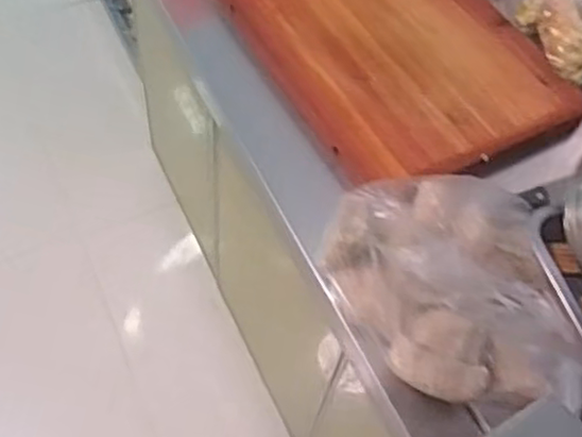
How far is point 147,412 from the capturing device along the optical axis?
155.2cm

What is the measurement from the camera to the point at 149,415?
5.076 feet

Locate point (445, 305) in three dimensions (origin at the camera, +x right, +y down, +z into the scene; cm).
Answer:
(14.4, 8.1, 67.9)

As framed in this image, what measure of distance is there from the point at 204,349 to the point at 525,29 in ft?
3.02

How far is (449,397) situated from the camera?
28.04 inches

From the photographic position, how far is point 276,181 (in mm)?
1211

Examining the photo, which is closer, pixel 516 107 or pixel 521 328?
pixel 521 328

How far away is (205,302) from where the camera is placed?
1589 mm

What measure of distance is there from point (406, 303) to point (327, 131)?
0.30m

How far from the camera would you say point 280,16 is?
100.2cm

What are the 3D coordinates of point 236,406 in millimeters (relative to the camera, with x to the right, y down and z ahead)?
(-114, 385, 1481)

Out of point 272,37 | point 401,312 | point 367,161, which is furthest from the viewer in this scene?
point 272,37

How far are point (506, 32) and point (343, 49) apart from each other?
9.60 inches

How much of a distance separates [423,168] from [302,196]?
0.35 m

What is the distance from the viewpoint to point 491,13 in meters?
1.03

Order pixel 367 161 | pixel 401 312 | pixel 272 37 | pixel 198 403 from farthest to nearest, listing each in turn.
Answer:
pixel 198 403 > pixel 272 37 > pixel 367 161 > pixel 401 312

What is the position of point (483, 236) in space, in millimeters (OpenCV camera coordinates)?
(197, 18, 740)

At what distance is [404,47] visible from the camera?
97.0 cm

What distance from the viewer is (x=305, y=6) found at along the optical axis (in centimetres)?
100.8

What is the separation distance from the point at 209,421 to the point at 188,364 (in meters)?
0.13

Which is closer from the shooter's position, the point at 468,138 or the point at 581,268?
the point at 581,268

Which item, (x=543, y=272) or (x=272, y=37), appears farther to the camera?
(x=272, y=37)

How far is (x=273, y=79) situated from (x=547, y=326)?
19.04 inches
